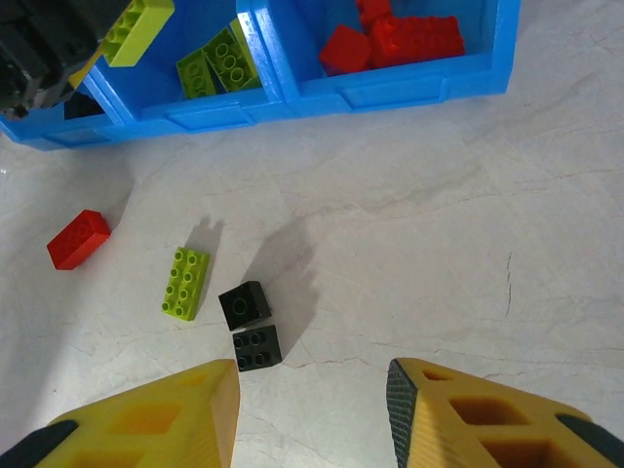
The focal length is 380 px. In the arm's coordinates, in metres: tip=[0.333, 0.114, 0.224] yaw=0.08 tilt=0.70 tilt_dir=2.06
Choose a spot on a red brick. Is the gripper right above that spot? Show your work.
Red brick: pixel (79, 239)
Going straight down, the gripper lands at: (400, 328)
Error right in the picture ≈ -0.318 m
Error up in the picture ≈ 0.085 m
Picture right, in the arm's axes = (cos(yaw), sin(yaw)) = (cos(0.08), sin(0.08)) = (0.997, 0.080)
Picture up, in the arm's axes = (-sin(yaw), cos(yaw)) = (-0.080, 0.997)
Move = error right · picture right + error up · picture up = -0.318 · (0.997, 0.080) + 0.085 · (-0.080, 0.997) = (-0.324, 0.059) m
Target = tip + move = (0.333, 0.114) + (-0.324, 0.059) = (0.009, 0.173) m
Length of the move = √((-0.324)² + 0.059²) = 0.329 m
Lined up (within 0.02 m)? 0.329 ≥ 0.02, so no
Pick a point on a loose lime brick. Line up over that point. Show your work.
Loose lime brick: pixel (186, 283)
Going straight down, the gripper lands at: (400, 328)
Error right in the picture ≈ -0.190 m
Error up in the picture ≈ 0.037 m
Picture right, in the arm's axes = (cos(yaw), sin(yaw)) = (cos(0.08), sin(0.08)) = (0.997, 0.080)
Picture up, in the arm's axes = (-sin(yaw), cos(yaw)) = (-0.080, 0.997)
Move = error right · picture right + error up · picture up = -0.190 · (0.997, 0.080) + 0.037 · (-0.080, 0.997) = (-0.192, 0.022) m
Target = tip + move = (0.333, 0.114) + (-0.192, 0.022) = (0.141, 0.136) m
Length of the move = √((-0.192)² + 0.022²) = 0.193 m
Lined up to begin with (within 0.02 m)? 0.193 ≥ 0.02, so no
